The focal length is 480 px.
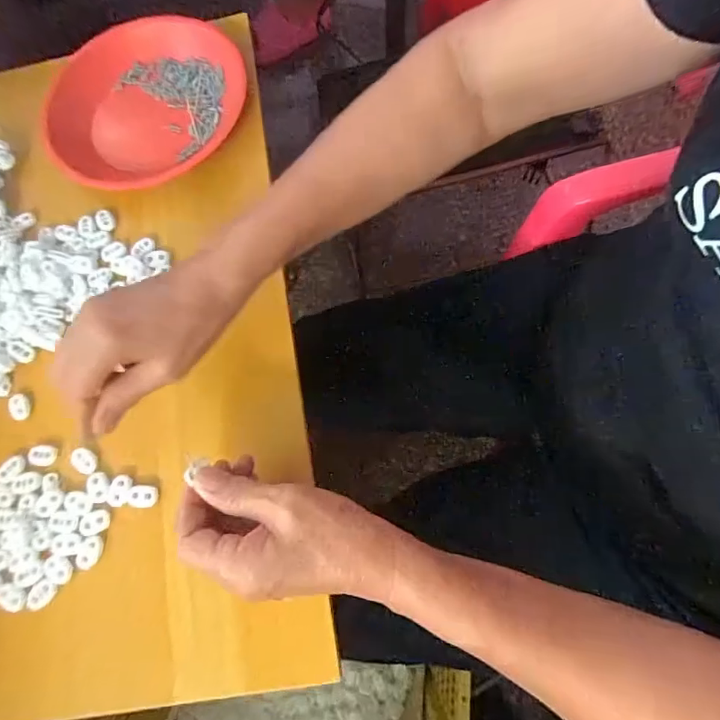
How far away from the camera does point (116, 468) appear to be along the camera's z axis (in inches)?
13.97

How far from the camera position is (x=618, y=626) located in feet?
0.880

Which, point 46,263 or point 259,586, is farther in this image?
point 46,263

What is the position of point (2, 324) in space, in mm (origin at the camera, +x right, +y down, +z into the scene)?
(-302, -29, 378)

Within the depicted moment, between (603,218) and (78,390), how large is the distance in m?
0.472

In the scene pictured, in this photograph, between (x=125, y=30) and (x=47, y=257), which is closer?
(x=47, y=257)

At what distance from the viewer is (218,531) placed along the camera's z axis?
0.276 metres

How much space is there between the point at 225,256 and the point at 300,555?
179 millimetres

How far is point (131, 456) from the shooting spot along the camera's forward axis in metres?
0.358

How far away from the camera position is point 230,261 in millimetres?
290

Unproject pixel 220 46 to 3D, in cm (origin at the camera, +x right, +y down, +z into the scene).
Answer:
(-13.5, -30.0, 43.3)

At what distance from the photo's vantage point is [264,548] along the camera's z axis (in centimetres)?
25.9

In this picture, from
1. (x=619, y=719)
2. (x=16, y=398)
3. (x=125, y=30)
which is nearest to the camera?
(x=619, y=719)

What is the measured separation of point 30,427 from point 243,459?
0.645ft

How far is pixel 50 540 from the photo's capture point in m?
0.337

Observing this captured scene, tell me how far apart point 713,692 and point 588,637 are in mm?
52

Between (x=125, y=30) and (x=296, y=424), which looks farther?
(x=125, y=30)

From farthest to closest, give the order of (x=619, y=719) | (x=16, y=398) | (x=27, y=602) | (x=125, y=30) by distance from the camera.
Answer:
(x=125, y=30)
(x=16, y=398)
(x=27, y=602)
(x=619, y=719)

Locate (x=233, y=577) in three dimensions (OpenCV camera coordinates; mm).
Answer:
(-69, 116, 256)

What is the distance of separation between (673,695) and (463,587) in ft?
0.336

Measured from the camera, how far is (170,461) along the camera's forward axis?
35.9cm

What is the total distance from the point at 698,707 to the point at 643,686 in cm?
2.1

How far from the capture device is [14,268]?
38.9cm
